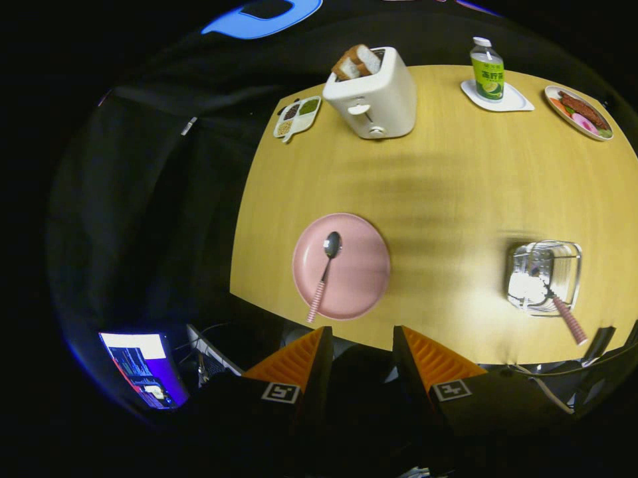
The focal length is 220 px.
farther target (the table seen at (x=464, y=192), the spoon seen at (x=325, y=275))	the spoon
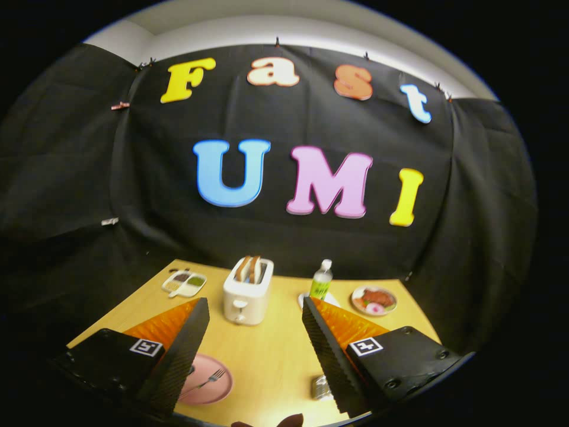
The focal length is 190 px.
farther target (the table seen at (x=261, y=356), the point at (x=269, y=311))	the point at (x=269, y=311)
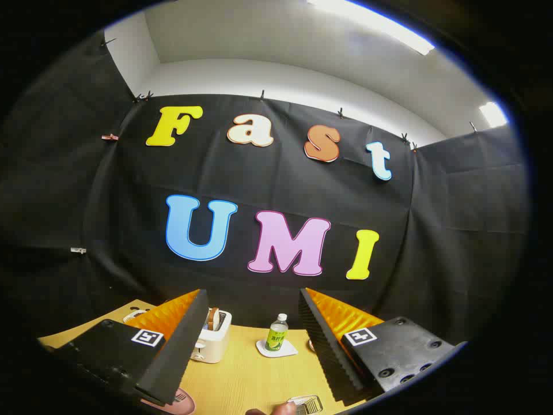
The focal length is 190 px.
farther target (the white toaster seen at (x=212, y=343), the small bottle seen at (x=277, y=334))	the small bottle
